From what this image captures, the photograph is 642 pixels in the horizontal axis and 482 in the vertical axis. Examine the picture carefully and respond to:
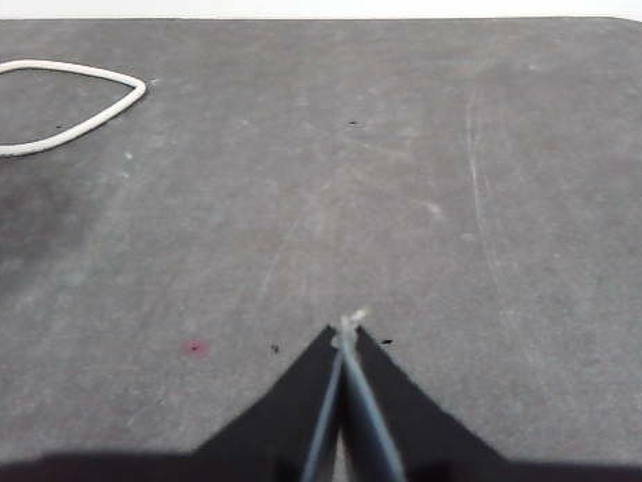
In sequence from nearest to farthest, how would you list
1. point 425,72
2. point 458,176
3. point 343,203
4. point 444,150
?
1. point 343,203
2. point 458,176
3. point 444,150
4. point 425,72

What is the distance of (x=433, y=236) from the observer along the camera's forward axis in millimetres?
364

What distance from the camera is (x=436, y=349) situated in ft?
0.952

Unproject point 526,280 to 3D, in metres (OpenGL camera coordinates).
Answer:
(0.111, -0.021, -0.330)

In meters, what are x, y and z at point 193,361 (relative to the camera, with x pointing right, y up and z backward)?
(-0.057, -0.054, -0.286)

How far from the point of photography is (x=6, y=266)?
343 mm

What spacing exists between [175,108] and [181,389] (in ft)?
0.980

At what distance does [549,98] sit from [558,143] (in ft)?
0.291

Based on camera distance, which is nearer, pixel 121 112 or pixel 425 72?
pixel 121 112

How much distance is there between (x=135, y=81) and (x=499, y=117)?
0.312m

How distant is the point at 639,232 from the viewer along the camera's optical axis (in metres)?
0.365

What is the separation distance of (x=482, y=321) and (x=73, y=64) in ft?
1.503

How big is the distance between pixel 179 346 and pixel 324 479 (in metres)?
0.203

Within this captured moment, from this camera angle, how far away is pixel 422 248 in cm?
35.4

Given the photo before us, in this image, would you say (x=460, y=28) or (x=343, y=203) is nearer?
(x=343, y=203)

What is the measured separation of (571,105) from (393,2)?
0.288 metres

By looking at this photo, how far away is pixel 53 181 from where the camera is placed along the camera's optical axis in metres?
0.416

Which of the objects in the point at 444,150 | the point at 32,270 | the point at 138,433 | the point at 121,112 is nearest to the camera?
the point at 138,433

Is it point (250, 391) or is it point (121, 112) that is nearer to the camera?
point (250, 391)

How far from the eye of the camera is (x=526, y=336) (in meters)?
0.296

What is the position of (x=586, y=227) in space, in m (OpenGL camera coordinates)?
(0.161, 0.008, -0.370)

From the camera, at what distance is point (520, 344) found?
29.2 centimetres

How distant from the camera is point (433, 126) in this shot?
1.592ft
